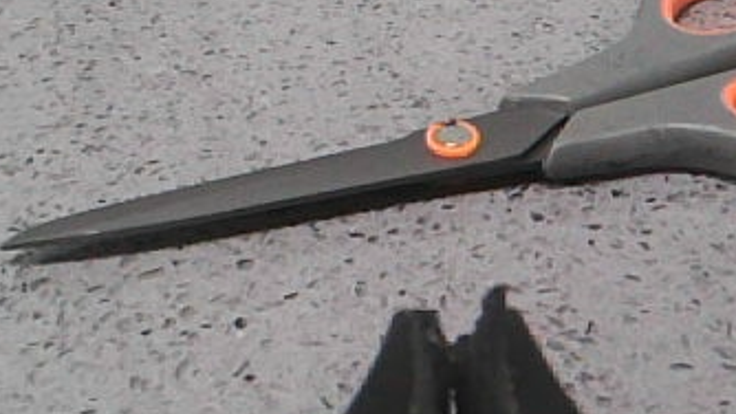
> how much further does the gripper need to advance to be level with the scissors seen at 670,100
About 10.4 centimeters.
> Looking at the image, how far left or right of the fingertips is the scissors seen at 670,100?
Right by 4.4 centimeters.
